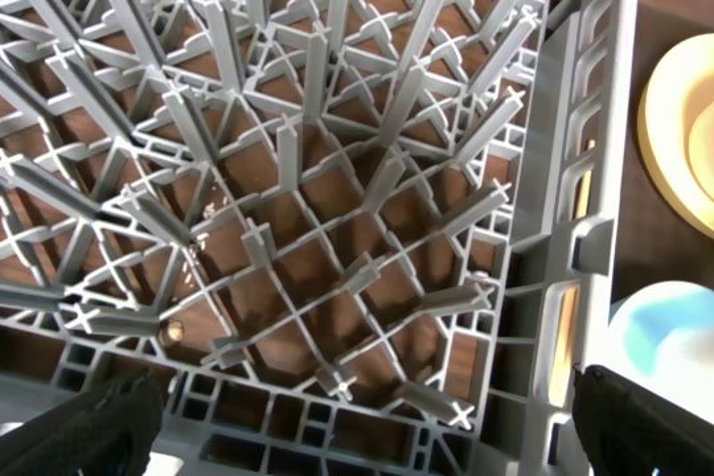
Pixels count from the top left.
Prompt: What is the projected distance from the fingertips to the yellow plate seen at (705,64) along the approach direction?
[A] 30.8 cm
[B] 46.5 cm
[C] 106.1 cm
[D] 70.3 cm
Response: [A] 30.8 cm

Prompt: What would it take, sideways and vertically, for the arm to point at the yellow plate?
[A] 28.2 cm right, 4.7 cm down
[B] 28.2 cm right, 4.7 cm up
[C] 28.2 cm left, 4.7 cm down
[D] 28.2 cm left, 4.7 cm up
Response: [B] 28.2 cm right, 4.7 cm up

